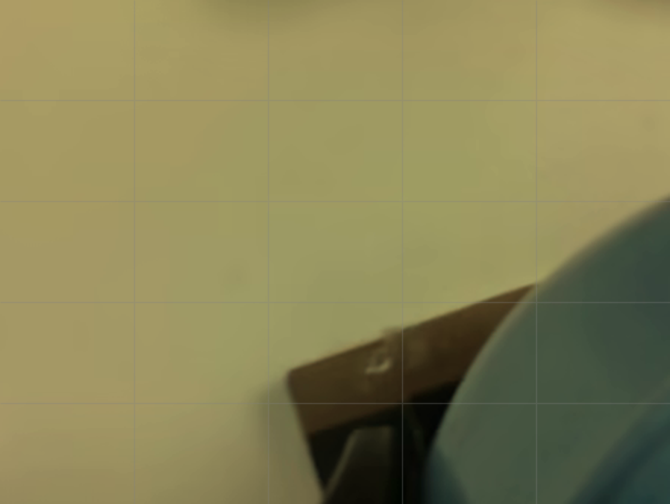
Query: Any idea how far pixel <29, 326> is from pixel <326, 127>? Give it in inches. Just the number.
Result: 4.1
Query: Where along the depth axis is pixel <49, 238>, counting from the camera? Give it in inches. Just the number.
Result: 8.8
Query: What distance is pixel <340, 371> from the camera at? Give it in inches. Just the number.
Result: 8.0
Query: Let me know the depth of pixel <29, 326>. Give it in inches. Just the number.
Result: 8.7
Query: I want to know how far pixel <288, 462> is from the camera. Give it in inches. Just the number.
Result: 8.3
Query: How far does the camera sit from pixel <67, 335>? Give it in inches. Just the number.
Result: 8.6
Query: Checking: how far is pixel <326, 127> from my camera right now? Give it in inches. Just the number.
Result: 8.2
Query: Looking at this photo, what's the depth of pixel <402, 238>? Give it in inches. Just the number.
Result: 8.0
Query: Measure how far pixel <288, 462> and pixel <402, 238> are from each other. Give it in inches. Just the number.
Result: 2.7
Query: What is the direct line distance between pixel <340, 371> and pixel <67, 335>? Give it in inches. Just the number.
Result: 3.2
